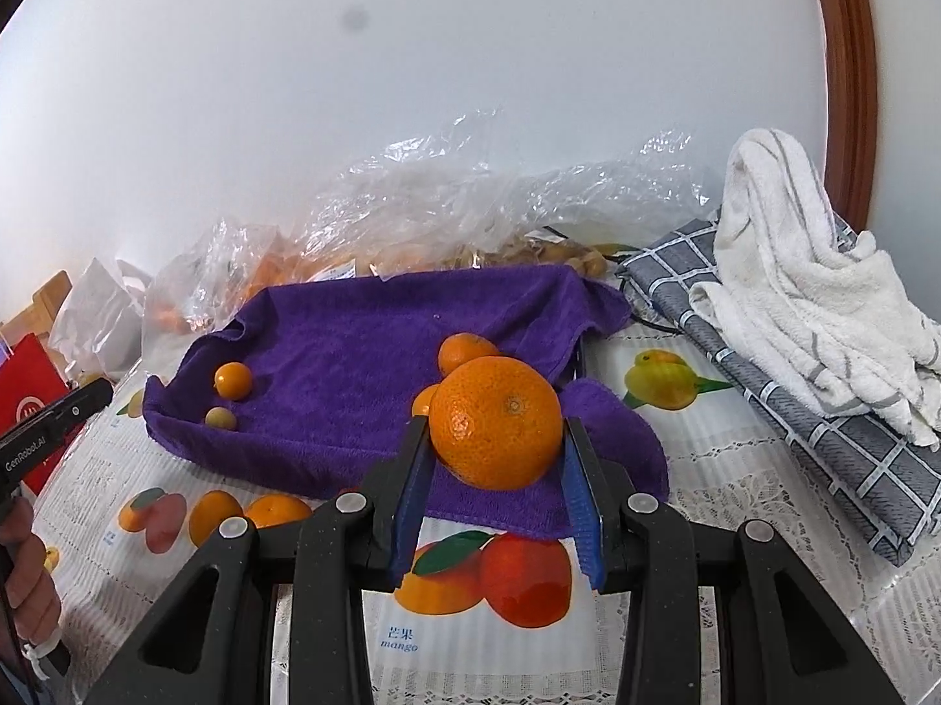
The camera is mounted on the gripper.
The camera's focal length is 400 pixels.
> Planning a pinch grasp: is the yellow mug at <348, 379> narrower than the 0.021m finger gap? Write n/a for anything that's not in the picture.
n/a
